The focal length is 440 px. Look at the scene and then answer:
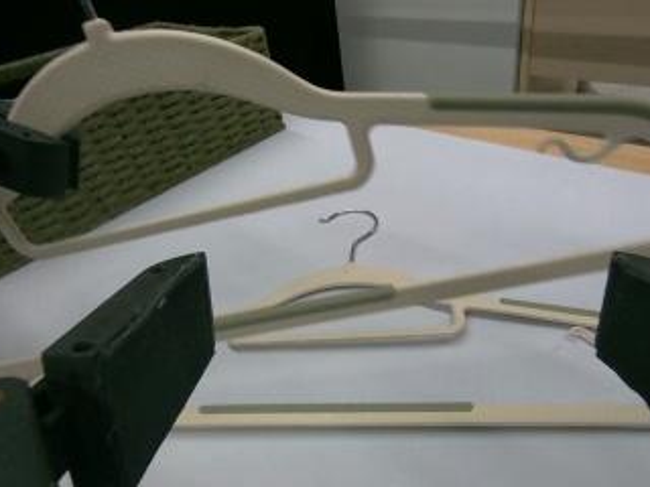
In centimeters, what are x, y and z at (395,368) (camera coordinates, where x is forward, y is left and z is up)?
(25.3, -4.1, -7.2)

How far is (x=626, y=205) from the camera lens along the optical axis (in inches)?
12.95

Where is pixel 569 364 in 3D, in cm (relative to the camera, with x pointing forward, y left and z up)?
(23.2, -13.5, -6.7)

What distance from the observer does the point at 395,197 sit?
0.40 m

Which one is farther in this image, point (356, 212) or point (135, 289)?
point (356, 212)

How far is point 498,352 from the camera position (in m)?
0.25

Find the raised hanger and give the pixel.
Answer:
(242,76)

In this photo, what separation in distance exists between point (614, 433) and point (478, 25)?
4.823ft

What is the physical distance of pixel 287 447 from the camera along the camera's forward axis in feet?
0.75

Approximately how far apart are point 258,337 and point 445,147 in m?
0.29

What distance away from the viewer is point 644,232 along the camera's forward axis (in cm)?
30.1

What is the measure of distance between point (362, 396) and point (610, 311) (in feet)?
0.59

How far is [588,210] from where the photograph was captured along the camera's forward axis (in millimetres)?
334

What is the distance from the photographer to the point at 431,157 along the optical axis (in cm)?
44.9

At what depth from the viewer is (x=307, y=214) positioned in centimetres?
40.5

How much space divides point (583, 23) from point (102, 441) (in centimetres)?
154.0

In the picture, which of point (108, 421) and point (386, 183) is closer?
point (108, 421)

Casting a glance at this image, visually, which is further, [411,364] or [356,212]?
[356,212]
